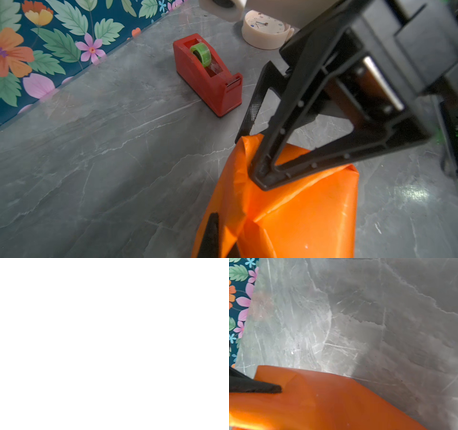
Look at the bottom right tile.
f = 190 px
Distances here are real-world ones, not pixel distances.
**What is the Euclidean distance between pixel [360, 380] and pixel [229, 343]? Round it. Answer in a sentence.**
It's about 16 centimetres.

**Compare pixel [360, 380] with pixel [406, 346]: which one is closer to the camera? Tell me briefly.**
Pixel [406, 346], by the look of it.

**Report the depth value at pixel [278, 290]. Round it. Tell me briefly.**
Close to 44 centimetres.

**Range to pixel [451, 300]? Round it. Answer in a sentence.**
That's 19 centimetres.

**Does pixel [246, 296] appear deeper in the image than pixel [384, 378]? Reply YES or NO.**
YES.

